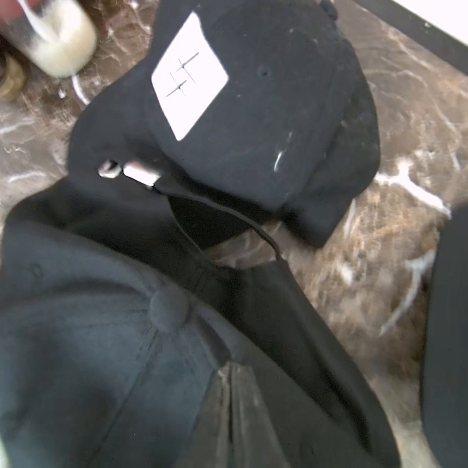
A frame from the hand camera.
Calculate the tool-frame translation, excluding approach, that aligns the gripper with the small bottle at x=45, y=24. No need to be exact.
16 cm left, 13 cm up
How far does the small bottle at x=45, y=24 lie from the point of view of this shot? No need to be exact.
Approximately 22 cm
